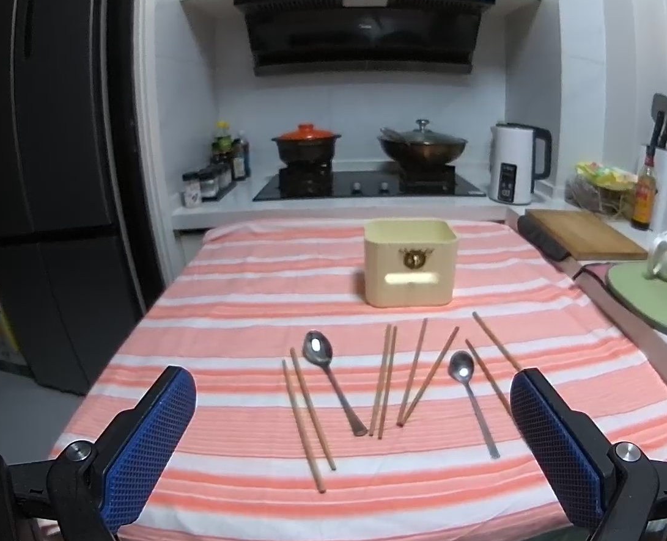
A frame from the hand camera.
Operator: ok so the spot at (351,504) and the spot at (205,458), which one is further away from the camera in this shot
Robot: spot at (205,458)
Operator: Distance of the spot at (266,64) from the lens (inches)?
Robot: 52.0
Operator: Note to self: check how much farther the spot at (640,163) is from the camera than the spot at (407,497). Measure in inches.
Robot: 19.6
